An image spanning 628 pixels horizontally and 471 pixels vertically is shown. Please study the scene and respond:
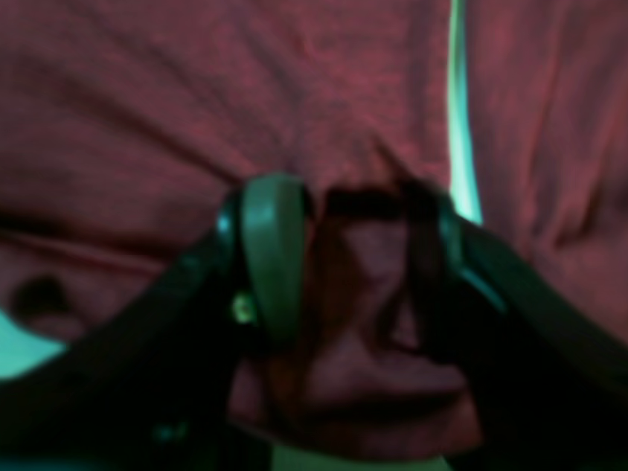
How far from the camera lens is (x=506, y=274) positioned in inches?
2.87

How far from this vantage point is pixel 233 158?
12.2cm

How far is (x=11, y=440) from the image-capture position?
0.158 feet

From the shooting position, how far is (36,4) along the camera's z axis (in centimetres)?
12.7

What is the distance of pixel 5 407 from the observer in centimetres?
5.4

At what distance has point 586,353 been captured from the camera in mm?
55

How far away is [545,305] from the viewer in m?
0.065

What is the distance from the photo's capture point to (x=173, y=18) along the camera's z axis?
121mm
